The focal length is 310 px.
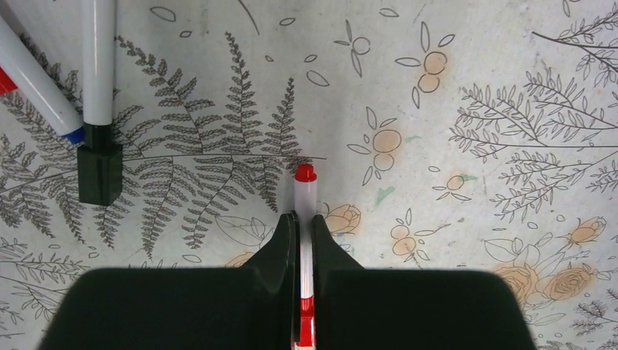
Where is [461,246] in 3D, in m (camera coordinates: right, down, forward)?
(0.082, 0.037, 0.169)

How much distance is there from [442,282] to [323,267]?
0.051 m

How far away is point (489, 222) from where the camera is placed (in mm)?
164

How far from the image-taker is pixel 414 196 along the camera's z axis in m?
0.153

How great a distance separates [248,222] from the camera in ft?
0.493

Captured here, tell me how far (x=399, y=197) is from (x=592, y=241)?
0.124m

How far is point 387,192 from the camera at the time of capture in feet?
0.494

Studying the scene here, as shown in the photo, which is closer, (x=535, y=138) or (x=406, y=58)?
(x=406, y=58)

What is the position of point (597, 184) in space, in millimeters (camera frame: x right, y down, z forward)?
(148, 3, 160)

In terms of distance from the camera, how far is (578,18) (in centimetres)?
12.4

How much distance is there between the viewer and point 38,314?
0.535 ft

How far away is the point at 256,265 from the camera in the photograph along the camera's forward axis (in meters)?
0.085

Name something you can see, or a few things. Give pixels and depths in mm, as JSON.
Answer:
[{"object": "black-capped marker", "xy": [98, 80], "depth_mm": 110}, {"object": "blue-tipped marker", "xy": [36, 76], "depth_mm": 107}]

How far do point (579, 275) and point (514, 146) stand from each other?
109 mm

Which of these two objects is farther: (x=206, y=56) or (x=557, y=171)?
(x=557, y=171)

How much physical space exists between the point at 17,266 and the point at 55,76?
0.323 feet

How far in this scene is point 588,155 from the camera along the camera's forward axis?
0.499 ft

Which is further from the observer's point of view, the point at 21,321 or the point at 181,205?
the point at 21,321
